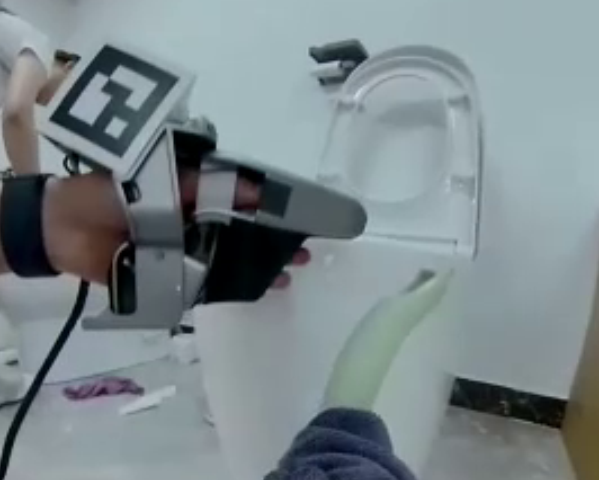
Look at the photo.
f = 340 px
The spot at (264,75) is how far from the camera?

About 52.6 inches from the camera.

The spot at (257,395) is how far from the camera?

About 13.4 inches from the camera.

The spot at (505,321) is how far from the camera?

About 33.5 inches from the camera.

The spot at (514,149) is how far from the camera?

About 35.1 inches from the camera.

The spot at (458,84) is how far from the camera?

About 29.2 inches from the camera.

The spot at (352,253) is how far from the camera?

About 12.2 inches from the camera.

